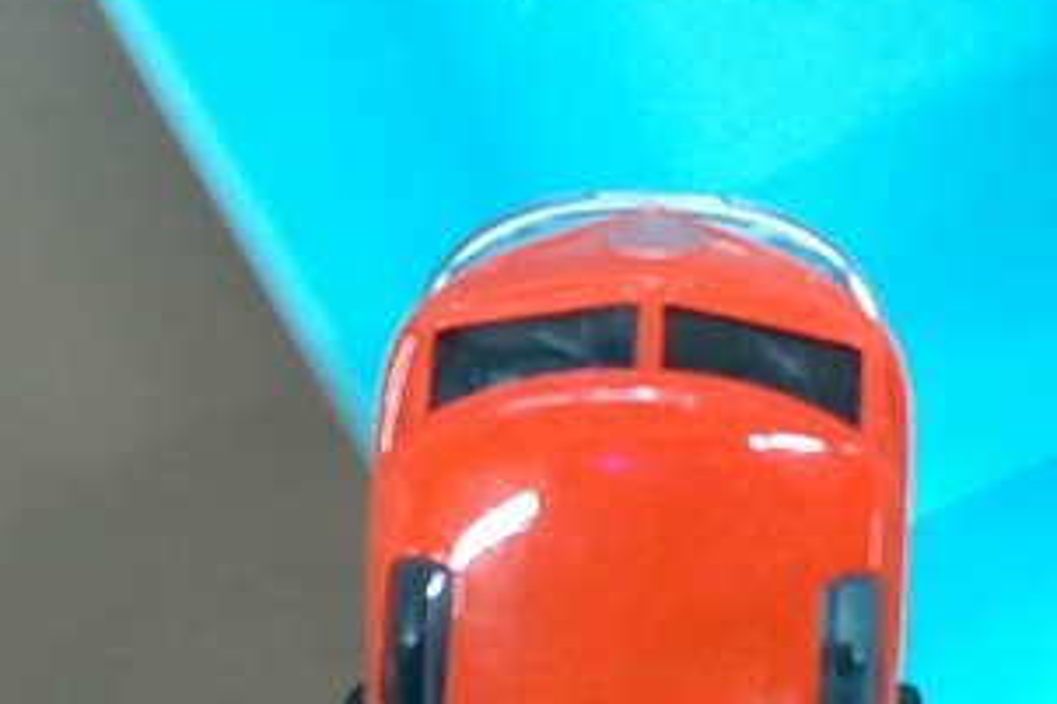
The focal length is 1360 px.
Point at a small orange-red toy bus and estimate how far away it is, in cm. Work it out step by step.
Location: (638, 467)
Edges: (367, 643), (896, 651)
Apparent size = √((896 - 367)² + (651 - 643)²) = 529 px
Actual size ≈ 4.4 cm
Depth = focal length × actual size / apparent size = 1360 × 4.4 / 529 = 11.3 cm
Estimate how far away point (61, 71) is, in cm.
32.9
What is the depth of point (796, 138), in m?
0.35
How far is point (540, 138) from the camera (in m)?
0.34
